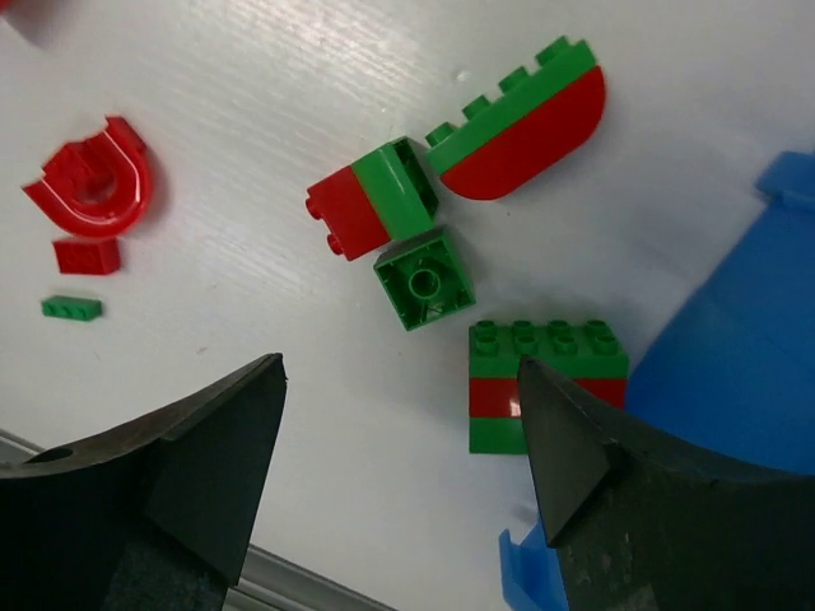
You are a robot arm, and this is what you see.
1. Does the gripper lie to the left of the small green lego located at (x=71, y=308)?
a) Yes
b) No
b) No
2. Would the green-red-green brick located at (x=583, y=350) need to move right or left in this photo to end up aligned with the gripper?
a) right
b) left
b) left
